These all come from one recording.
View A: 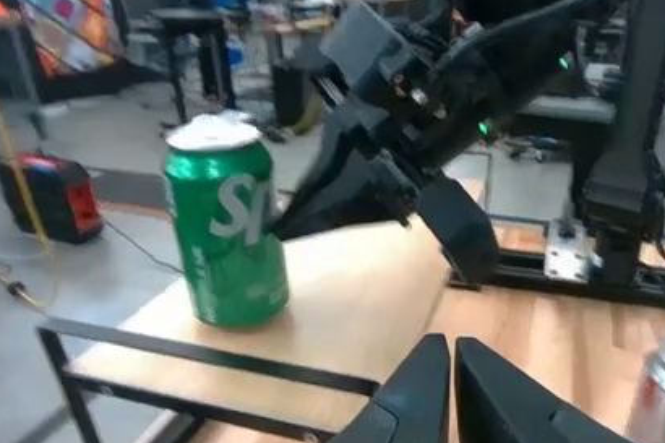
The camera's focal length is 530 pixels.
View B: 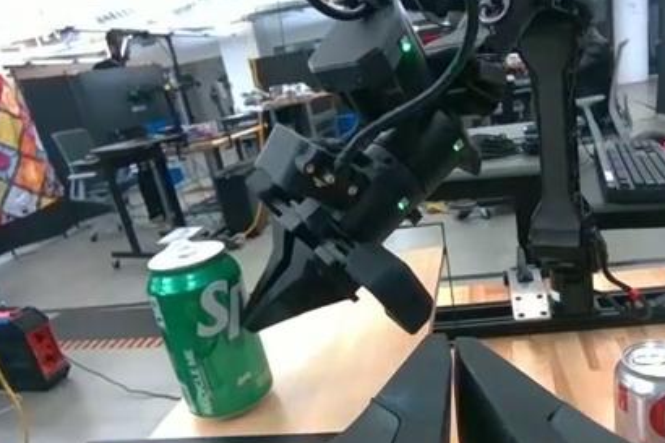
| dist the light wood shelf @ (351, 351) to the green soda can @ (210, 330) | 5.2 in |
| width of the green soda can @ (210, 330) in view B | 2.1 in |
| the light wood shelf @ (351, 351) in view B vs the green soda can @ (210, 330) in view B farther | the light wood shelf |
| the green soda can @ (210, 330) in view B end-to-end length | 5.1 in |
